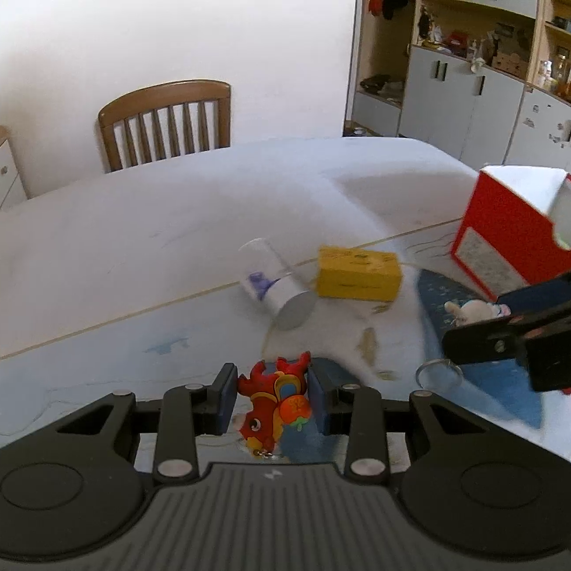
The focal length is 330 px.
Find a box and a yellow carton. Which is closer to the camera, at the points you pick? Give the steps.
Box: at (533, 222), depth: about 21.2 cm
Yellow carton: at (349, 272), depth: about 25.5 cm
Compare the depths: 21.2 < 25.5
Closer: box
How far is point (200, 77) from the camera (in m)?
0.901
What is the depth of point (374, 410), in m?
0.084
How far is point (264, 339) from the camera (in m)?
0.244
